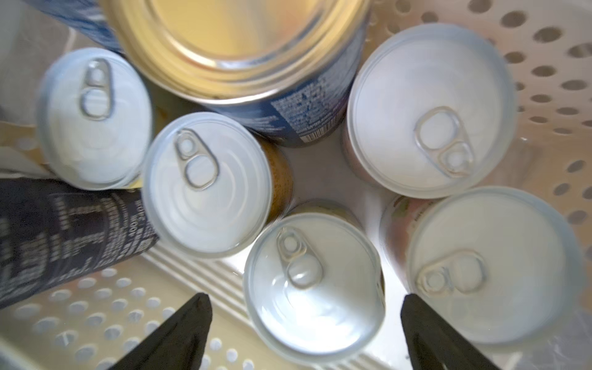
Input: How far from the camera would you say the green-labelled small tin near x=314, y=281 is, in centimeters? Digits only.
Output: 10.8
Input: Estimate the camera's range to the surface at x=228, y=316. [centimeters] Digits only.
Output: 18.1
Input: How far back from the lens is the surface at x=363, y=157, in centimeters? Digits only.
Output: 10.3
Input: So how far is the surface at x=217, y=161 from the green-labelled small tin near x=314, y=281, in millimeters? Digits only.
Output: 78
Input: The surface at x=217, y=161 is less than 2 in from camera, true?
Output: No
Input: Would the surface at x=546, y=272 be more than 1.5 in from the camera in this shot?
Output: Yes
